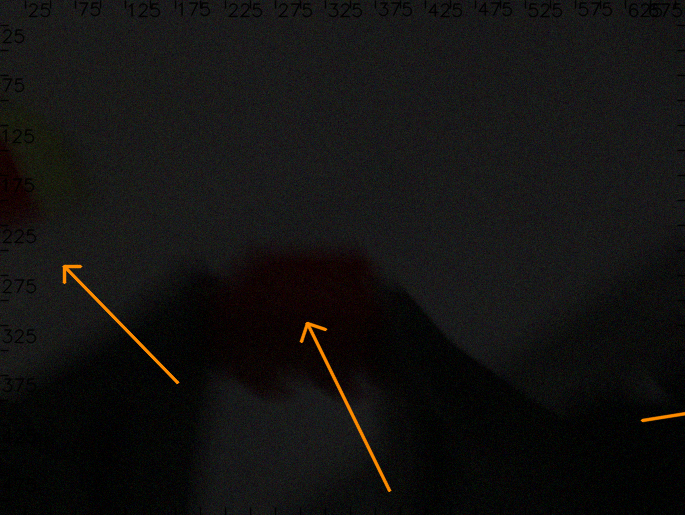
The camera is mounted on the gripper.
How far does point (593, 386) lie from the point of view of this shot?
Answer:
48.8 cm
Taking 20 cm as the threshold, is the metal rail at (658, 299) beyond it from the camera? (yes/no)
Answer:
yes
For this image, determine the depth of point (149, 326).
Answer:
11.0 cm
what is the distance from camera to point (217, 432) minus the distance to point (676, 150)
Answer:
-17.6 cm
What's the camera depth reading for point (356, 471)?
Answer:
39.7 cm
